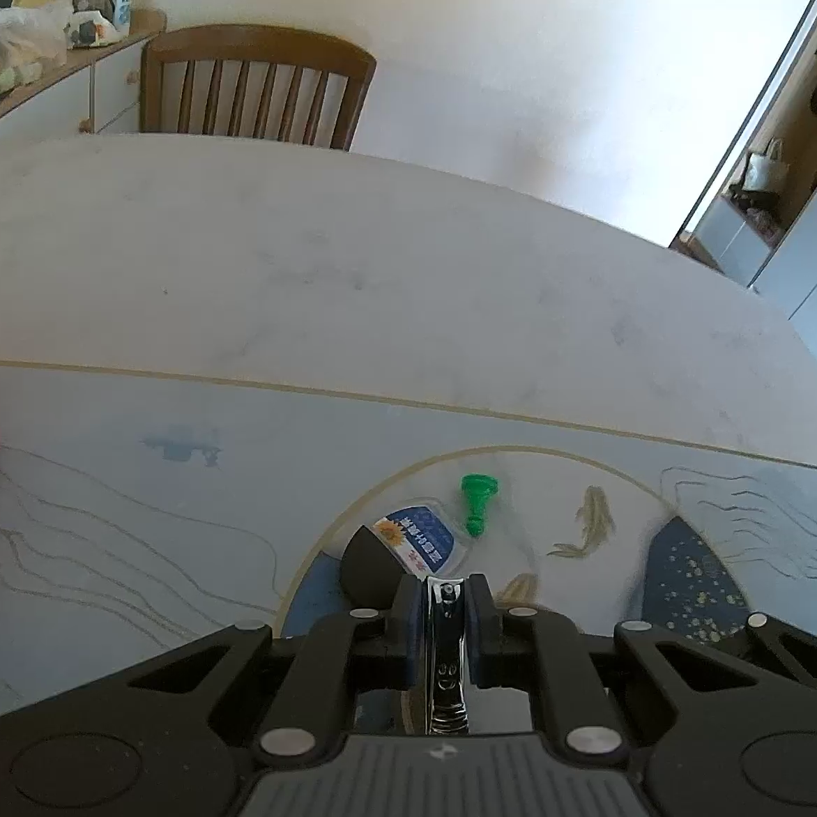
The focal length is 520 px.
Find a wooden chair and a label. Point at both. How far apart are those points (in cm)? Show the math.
Wooden chair: at (261, 45), depth ≈ 68.5 cm
Label: at (420, 539), depth ≈ 19.3 cm
Difference across the image ≈ 86.0 cm
Depth difference = 68.5 - 19.3 = 49.2 cm
Distance = sqrt(difference across the image^2 + depth difference^2) = sqrt(86.0^2 + 49.2^2) = 99.1 cm
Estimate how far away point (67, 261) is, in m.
0.244
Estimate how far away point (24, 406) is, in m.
0.187
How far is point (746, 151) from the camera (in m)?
2.148
